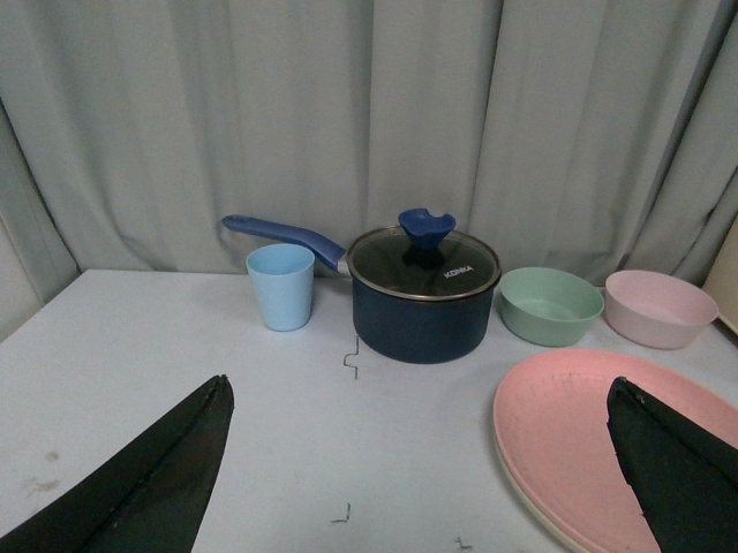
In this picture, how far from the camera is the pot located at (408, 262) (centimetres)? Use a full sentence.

In camera coordinates, the pot located at (408, 262) has a depth of 50.0 cm.

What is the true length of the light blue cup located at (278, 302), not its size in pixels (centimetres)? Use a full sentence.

The maximum extent of the light blue cup located at (278, 302) is roughly 10.2 cm.

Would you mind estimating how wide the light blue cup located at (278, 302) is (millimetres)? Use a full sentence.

A gripper closing on the light blue cup located at (278, 302) needs an opening of about 64 mm.

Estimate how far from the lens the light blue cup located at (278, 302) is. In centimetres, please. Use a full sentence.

The z-distance from the camera to the light blue cup located at (278, 302) is 51.5 cm.

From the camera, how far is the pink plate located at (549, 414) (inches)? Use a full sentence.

The range from the camera to the pink plate located at (549, 414) is 16.8 in.

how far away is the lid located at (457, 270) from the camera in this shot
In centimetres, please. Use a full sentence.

The lid located at (457, 270) lies at roughly 47.7 cm from the camera.

